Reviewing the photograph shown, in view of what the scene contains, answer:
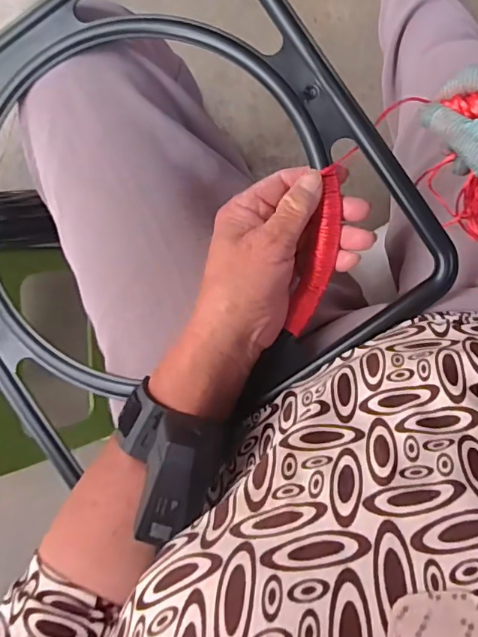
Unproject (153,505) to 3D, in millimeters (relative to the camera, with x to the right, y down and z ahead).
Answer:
(-39, 92, 287)

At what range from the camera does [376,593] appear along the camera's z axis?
191 millimetres

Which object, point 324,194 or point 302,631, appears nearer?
point 302,631

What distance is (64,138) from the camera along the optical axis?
1.158 ft

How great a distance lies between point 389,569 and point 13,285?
62.2 cm

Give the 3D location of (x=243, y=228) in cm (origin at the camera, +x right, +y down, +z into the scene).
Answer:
(0.6, -6.0, 31.2)

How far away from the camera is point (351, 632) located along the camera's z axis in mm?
185

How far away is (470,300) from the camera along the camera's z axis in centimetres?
33.7

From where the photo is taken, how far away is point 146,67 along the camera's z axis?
0.364 meters

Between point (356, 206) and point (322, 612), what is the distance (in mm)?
224

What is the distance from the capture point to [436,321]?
308 mm

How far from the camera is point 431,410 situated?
253mm

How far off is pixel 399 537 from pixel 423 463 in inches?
1.51

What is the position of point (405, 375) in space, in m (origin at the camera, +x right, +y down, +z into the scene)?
(0.095, 0.029, 0.272)

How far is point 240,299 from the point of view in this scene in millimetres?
298

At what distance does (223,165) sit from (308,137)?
87 mm

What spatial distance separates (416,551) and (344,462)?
0.183 feet

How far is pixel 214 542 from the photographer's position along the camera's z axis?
0.235m
